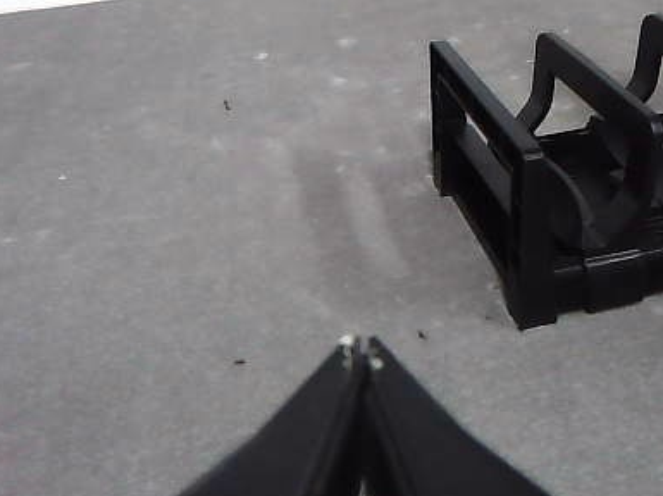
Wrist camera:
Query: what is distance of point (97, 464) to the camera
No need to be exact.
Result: 11 inches
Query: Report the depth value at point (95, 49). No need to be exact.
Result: 25 inches
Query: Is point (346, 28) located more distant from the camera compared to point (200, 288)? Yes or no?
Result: yes
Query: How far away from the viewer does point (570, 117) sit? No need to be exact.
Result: 18 inches
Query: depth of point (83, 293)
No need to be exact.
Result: 14 inches
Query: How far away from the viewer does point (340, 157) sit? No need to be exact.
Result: 17 inches
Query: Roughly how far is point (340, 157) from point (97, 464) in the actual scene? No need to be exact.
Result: 9 inches
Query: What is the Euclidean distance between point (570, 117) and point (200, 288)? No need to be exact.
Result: 9 inches
